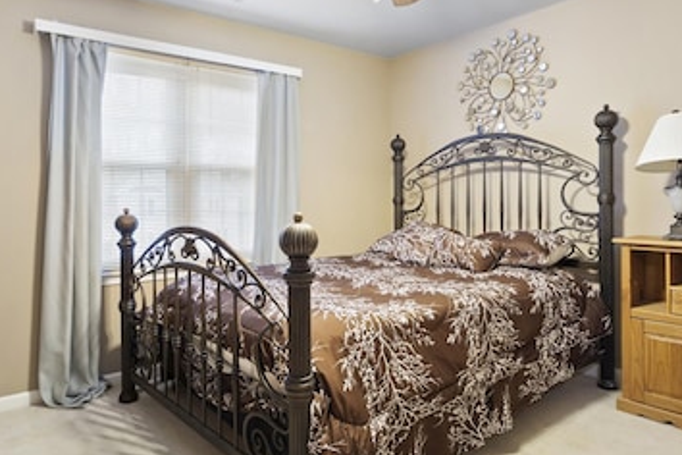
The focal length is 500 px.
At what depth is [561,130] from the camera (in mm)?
3422

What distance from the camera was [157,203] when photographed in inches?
128

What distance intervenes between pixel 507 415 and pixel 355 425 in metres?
0.98

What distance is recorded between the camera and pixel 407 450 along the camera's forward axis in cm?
190

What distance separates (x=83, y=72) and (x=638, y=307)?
3.40m

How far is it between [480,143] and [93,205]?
2.75 m

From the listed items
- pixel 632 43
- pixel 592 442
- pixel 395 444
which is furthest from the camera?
pixel 632 43

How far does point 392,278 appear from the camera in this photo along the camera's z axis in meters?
2.79

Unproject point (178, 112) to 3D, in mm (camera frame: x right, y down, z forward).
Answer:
(-1103, -780, 3307)

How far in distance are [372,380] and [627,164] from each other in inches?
91.8

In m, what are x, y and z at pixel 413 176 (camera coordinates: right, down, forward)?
(0.62, -0.46, 4.40)

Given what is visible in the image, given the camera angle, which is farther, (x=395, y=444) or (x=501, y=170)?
(x=501, y=170)

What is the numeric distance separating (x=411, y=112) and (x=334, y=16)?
1.23m

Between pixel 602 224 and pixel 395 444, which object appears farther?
pixel 602 224

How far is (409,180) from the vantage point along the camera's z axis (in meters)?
4.43

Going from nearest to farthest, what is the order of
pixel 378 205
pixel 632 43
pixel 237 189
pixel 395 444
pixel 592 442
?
1. pixel 395 444
2. pixel 592 442
3. pixel 632 43
4. pixel 237 189
5. pixel 378 205

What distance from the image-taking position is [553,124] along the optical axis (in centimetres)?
346

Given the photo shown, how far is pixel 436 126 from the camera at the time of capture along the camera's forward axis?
4.19 m

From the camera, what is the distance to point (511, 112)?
3674 mm

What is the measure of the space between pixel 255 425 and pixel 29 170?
199 cm

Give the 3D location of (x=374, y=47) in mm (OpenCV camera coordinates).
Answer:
(278, -1537, 4208)

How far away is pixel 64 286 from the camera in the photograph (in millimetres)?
2797

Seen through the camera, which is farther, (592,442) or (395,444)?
(592,442)
